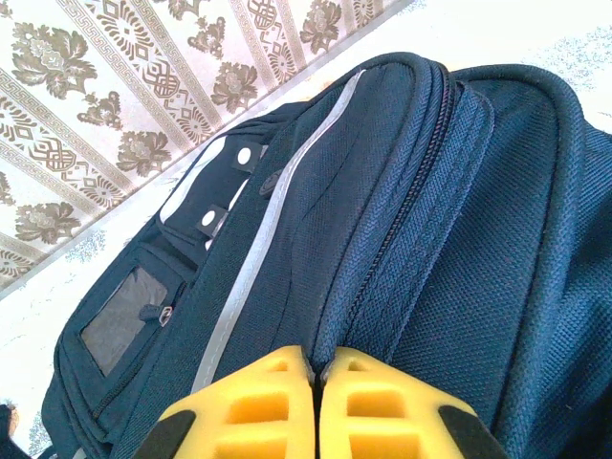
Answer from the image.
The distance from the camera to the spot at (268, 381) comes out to 2.9 in.
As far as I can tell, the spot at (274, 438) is 2.2 in from the camera.
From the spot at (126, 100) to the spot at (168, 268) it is 8.1 in.
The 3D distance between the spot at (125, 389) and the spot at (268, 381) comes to 10.6 in.
